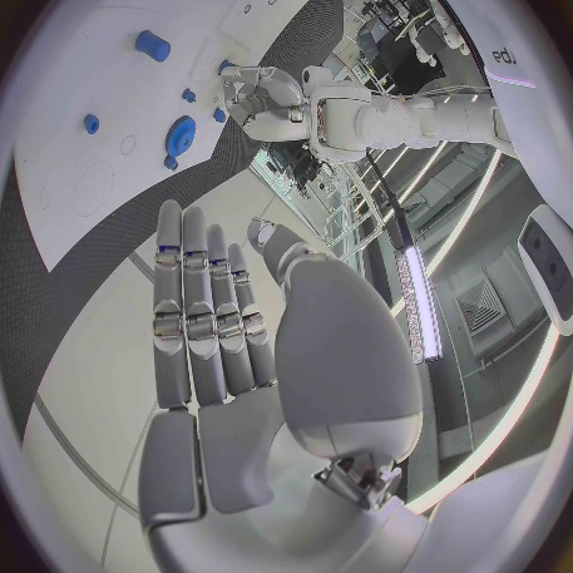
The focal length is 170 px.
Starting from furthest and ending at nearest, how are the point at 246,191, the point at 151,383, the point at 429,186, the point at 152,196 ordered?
1. the point at 429,186
2. the point at 246,191
3. the point at 151,383
4. the point at 152,196

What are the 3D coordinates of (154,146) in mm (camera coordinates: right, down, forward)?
(-205, -176, 181)

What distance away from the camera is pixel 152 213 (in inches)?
11.81

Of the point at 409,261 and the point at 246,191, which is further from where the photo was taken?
the point at 246,191

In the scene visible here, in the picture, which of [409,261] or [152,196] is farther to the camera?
[409,261]

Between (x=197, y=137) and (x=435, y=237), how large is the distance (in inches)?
127.53

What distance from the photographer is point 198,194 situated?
0.493 m

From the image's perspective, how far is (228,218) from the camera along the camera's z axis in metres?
1.264

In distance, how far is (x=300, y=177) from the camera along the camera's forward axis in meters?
1.954

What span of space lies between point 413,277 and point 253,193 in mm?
1299

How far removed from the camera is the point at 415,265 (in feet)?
1.809

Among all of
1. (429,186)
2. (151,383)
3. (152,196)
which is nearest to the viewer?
(152,196)

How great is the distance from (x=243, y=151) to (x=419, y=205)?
367.1 centimetres

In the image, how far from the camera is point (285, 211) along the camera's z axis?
1.452 metres

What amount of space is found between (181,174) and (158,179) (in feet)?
0.267

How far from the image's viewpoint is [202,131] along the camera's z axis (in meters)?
0.267

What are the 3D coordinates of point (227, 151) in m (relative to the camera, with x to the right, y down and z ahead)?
(-0.184, -0.341, 0.449)

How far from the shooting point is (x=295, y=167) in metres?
1.890

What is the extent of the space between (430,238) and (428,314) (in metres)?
2.681

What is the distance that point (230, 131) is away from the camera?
36.5cm

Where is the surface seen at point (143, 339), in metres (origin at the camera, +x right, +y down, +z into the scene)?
(-0.993, 0.294, 0.906)

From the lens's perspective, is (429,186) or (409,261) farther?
(429,186)

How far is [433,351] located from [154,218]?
884 mm
